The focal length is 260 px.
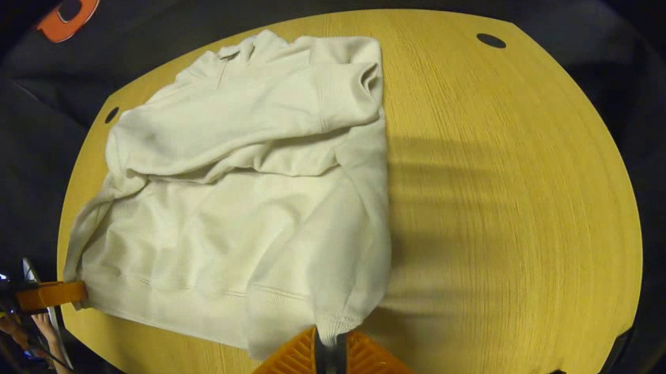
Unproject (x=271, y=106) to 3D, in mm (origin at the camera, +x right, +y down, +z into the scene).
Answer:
(-63, -97, 249)

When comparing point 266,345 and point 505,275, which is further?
point 505,275

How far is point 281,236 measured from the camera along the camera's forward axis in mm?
218

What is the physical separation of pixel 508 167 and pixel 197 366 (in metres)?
0.431

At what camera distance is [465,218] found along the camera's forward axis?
0.210m

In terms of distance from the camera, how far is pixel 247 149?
0.231 metres

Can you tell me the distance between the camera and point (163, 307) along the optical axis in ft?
0.695

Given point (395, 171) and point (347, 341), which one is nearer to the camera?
point (347, 341)

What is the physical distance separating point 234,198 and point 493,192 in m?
0.262

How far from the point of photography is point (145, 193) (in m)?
0.275

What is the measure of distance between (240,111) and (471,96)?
11.72 inches

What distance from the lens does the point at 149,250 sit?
9.59 inches

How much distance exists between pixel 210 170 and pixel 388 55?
11.66 inches

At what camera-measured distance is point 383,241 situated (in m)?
0.173

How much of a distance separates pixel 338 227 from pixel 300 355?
98mm

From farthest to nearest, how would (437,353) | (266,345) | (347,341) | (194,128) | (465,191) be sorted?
1. (194,128)
2. (465,191)
3. (437,353)
4. (266,345)
5. (347,341)

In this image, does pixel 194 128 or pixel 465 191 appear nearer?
pixel 465 191

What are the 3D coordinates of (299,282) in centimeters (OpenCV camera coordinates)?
(-2.2, 7.0, 15.3)

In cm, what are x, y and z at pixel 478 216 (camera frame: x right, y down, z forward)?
(13.6, 2.7, 20.8)

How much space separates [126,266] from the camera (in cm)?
23.6

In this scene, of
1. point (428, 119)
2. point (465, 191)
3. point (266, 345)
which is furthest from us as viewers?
point (428, 119)

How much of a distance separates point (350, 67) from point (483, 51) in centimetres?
25.5

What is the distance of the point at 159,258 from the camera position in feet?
0.776
